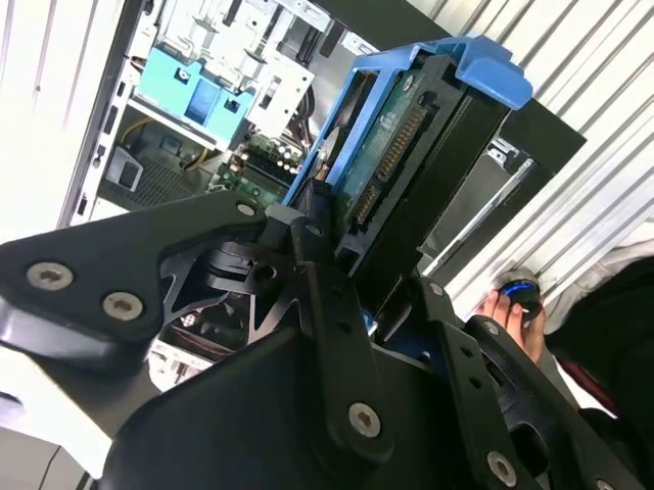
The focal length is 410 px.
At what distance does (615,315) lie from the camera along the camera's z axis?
84.8cm

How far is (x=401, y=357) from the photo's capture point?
93 millimetres

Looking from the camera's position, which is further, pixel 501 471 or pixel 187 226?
pixel 187 226

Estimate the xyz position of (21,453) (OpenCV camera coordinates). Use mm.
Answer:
(-987, 687, 1307)

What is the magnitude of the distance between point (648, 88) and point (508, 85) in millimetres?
525

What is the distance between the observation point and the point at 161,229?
8.7 cm

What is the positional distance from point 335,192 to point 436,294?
55 millimetres

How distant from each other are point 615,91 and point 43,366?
60.2 cm

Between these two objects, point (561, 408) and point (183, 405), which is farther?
point (561, 408)

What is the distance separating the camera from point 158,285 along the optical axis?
7.4cm

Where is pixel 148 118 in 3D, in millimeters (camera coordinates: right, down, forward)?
(-184, -130, 422)

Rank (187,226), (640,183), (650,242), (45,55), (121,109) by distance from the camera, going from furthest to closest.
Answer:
(650,242)
(640,183)
(45,55)
(121,109)
(187,226)

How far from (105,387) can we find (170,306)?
34mm

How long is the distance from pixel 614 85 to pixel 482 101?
502mm

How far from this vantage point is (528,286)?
59.6 cm

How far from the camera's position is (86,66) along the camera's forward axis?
472 millimetres

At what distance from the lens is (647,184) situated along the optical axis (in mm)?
535

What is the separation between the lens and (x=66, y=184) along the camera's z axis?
1.180ft

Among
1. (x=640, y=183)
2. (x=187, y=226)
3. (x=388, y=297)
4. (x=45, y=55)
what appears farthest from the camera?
(x=640, y=183)

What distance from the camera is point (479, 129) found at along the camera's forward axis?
0.104 meters

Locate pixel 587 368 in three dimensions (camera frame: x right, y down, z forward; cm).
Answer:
(61.9, 29.6, 94.8)

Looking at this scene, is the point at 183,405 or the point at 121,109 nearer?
the point at 183,405

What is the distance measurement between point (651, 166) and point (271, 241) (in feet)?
1.991
